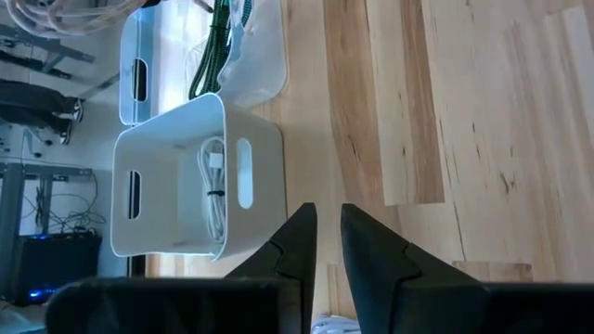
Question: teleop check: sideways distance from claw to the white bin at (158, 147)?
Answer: Left 0.188 m.

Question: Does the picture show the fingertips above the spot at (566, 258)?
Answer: Yes.

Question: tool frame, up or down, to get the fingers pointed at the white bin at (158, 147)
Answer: Down.

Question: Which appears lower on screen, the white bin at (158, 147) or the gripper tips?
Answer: The gripper tips.

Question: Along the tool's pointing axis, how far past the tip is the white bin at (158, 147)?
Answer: 0.266 m.

